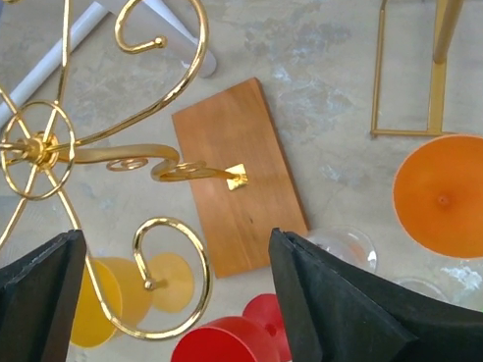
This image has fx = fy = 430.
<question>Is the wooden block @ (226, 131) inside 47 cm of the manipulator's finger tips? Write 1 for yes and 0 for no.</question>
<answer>1</answer>
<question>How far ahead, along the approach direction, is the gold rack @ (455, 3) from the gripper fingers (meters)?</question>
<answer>0.195 m</answer>
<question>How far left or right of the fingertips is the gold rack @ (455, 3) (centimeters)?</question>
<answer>right 19.3 cm</answer>
